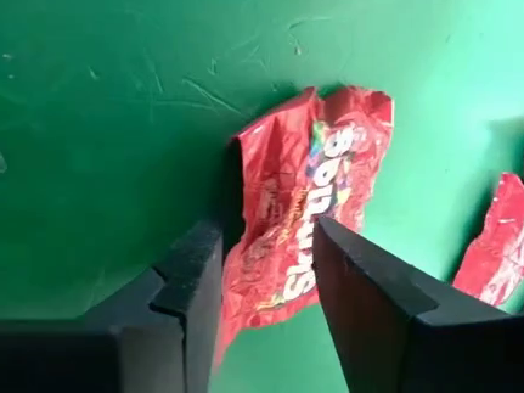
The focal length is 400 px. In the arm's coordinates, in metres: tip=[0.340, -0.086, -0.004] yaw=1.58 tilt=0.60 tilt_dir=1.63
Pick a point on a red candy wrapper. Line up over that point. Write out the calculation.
Red candy wrapper: pixel (304, 218)
Going straight down, the gripper lands at: (275, 238)
Error right in the picture: about 0.006 m
Error up in the picture: about 0.006 m
Picture right, in the arm's axes = (cos(yaw), sin(yaw)) = (cos(1.58), sin(1.58)) = (-0.009, 1.000)
Picture up, in the arm's axes = (-sin(yaw), cos(yaw)) = (-1.000, -0.009)
Move = error right * picture right + error up * picture up = 0.006 * (-0.009, 1.000) + 0.006 * (-1.000, -0.009) = (-0.006, 0.006) m
Goal = tip + move = (0.340, -0.086) + (-0.006, 0.006) = (0.334, -0.080) m
Length of the move = sqrt((-0.006)^2 + 0.006^2) = 0.008 m
Lined up already (within 0.02 m)? 0.008 < 0.02, so yes
